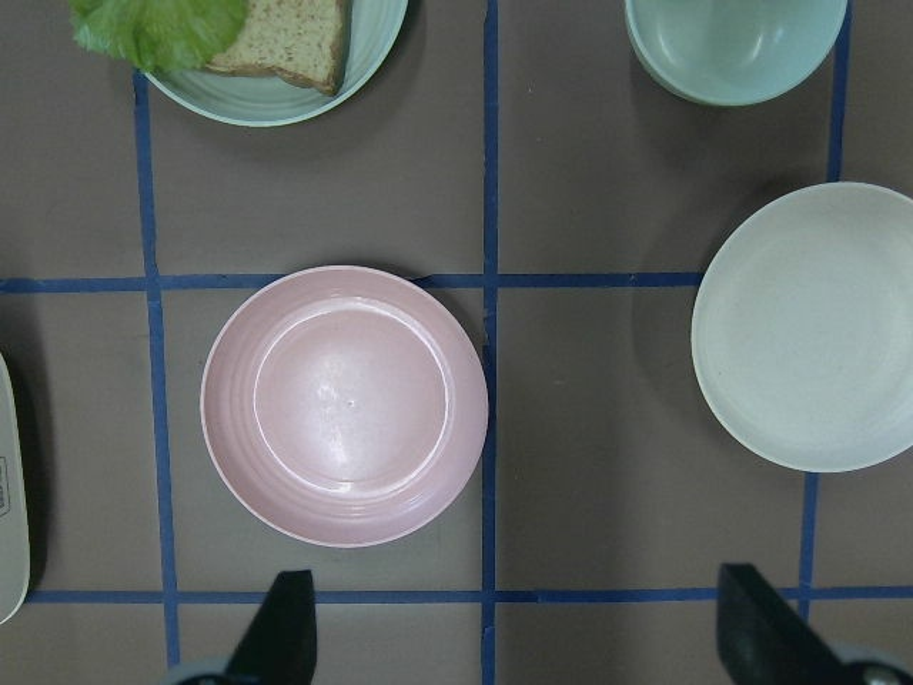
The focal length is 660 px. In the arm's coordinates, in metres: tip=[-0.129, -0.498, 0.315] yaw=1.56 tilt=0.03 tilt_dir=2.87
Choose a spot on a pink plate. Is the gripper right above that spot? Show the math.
Pink plate: pixel (344, 396)
Going straight down, the gripper lands at: (477, 388)
Offset right in the image ≈ -0.098 m
Offset up in the image ≈ -0.005 m
Image right, in the arm's axes = (cos(yaw), sin(yaw)) = (cos(1.56), sin(1.56)) = (0.011, 1.000)
Image up, in the arm's axes = (-sin(yaw), cos(yaw)) = (-1.000, 0.011)
Move = offset right × image right + offset up × image up = -0.098 × (0.011, 1.000) + (-0.005) × (-1.000, 0.011) = (0.004, -0.098) m
Target = tip + move = (-0.129, -0.498) + (0.004, -0.098) = (-0.125, -0.596) m
Distance to move = √(0.004² + (-0.098)²) = 0.098 m
Lined up (within 0.02 m)? 0.098 ≥ 0.02, so no
